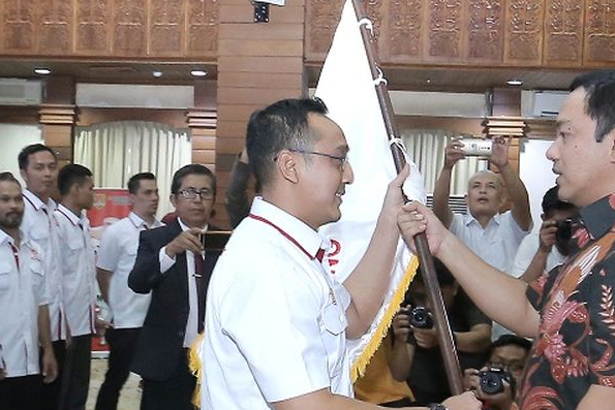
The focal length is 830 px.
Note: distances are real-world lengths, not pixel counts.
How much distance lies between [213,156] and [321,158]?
6113 millimetres

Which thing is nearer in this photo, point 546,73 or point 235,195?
point 235,195

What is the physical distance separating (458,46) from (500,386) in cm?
470

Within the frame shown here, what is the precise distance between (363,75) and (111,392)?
2705 mm

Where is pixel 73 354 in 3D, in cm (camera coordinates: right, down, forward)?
(-126, 81, 447)

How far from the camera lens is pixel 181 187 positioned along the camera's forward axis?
339 centimetres

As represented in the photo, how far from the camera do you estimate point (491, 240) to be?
4.06 m

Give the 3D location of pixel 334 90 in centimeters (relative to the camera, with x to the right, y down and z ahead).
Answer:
(8, -34, 248)

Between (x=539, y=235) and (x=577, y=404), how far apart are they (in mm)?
2107

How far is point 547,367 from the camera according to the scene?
144 cm

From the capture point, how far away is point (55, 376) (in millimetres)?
3813

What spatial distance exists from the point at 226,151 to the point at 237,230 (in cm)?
353

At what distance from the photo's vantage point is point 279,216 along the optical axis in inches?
61.6

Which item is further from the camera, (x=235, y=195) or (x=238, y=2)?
(x=238, y=2)

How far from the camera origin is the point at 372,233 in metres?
2.26

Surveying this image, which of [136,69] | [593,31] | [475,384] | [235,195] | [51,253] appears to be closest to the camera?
[475,384]

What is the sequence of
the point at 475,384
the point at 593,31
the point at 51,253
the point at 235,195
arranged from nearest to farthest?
the point at 475,384, the point at 235,195, the point at 51,253, the point at 593,31

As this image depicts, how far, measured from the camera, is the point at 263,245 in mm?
1496

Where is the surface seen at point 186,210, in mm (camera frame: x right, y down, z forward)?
(-491, 21, 3375)

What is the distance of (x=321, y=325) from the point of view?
149 cm

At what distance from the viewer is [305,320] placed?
1.42 meters

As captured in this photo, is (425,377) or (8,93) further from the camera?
(8,93)

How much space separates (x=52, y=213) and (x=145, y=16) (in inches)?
108
